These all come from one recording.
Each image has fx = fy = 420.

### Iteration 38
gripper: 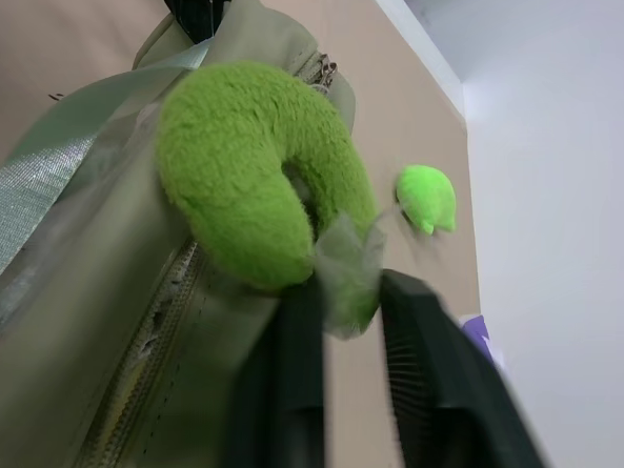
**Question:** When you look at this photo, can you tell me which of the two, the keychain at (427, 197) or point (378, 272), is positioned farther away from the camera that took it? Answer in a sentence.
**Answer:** Of the pair the keychain at (427, 197) and point (378, 272), the one farther out is the keychain at (427, 197).

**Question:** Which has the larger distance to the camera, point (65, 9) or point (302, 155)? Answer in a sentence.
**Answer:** Of point (65, 9) and point (302, 155), the one farther from the camera is point (65, 9).

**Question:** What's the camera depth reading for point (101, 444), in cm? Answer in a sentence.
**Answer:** From the lens, point (101, 444) is about 8.4 centimetres away.

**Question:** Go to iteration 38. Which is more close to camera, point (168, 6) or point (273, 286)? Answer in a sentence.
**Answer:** Between point (168, 6) and point (273, 286), the lens is nearest to point (273, 286).


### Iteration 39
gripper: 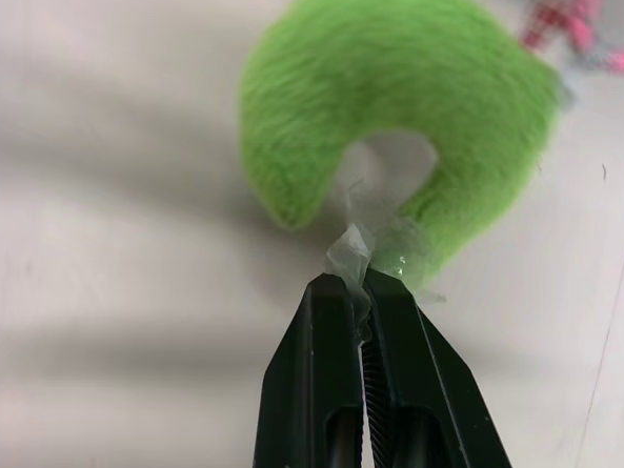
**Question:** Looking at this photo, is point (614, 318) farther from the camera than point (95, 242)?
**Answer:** Yes.

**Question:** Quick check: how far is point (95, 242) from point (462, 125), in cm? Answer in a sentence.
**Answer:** distance from point (95, 242) to point (462, 125) is roughly 8.3 centimetres

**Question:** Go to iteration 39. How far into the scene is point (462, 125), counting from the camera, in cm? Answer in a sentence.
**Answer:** The camera sees point (462, 125) at a depth of 8.6 centimetres.

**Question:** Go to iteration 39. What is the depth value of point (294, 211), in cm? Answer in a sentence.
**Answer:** The range from the camera to point (294, 211) is 8.6 centimetres.

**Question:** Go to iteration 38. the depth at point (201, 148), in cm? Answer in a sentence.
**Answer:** The camera is separated from point (201, 148) by 8.2 centimetres.

